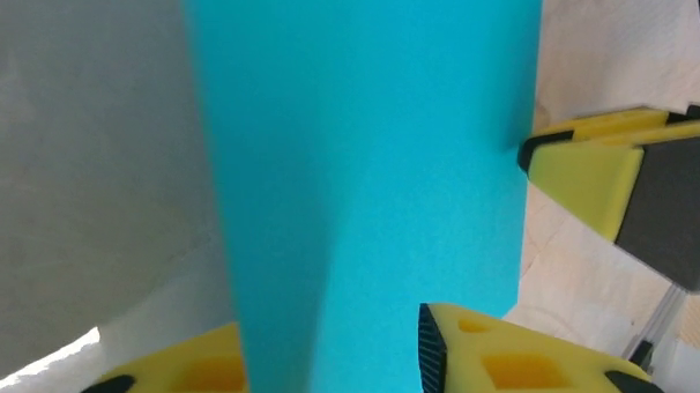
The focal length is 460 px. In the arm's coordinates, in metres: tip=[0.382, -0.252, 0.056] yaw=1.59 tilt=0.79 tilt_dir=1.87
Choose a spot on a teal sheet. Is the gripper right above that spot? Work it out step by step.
Teal sheet: pixel (363, 8)
Spot straight below the gripper: (266, 263)
Error right in the picture: about 0.033 m
Error up in the picture: about 0.064 m
Picture right, in the arm's axes = (cos(yaw), sin(yaw)) = (cos(1.59), sin(1.59)) = (-0.019, 1.000)
Picture up, in the arm's axes = (-sin(yaw), cos(yaw)) = (-1.000, -0.019)
Move = error right * picture right + error up * picture up = 0.033 * (-0.019, 1.000) + 0.064 * (-1.000, -0.019) = (-0.065, 0.032) m
Goal = tip + move = (0.382, -0.252) + (-0.065, 0.032) = (0.317, -0.220) m
Distance to move = sqrt((-0.065)^2 + 0.032^2) = 0.072 m
Lined up (within 0.02 m)? 0.072 >= 0.02, so no
